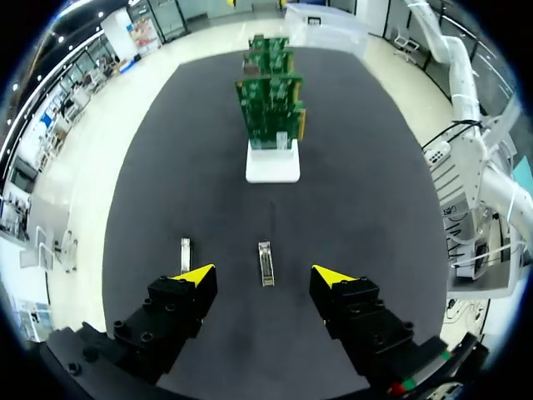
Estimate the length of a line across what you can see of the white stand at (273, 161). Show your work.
True span ≈ 7.9 cm
Edge pixels: (246, 164), (298, 160)
Span in the image = √((298 - 246)² + (164 - 160)²) = 52 px
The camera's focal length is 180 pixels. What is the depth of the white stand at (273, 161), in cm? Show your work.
Depth = focal length × true span / span in the image = 180 × 7.9 / 52 = 27.3 cm
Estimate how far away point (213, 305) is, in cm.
20.0
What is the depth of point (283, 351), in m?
0.17
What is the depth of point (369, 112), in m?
0.31
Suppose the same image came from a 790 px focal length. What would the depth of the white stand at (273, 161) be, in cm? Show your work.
Depth = focal length × true span / span in the image = 790 × 7.9 / 52 = 120.0 cm
